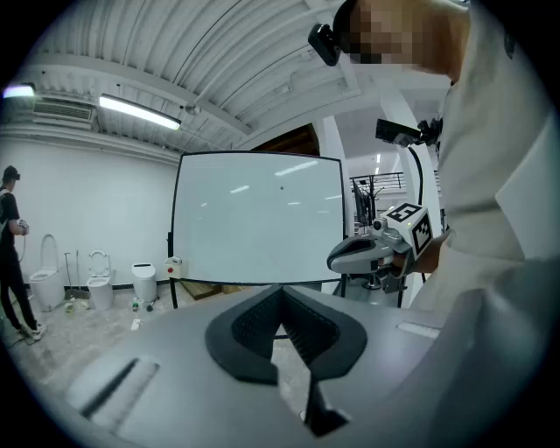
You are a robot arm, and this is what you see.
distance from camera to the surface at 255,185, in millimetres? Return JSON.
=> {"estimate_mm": 832}
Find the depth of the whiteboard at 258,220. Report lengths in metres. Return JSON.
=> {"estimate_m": 0.82}
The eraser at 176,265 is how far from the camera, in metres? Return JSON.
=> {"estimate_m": 0.65}
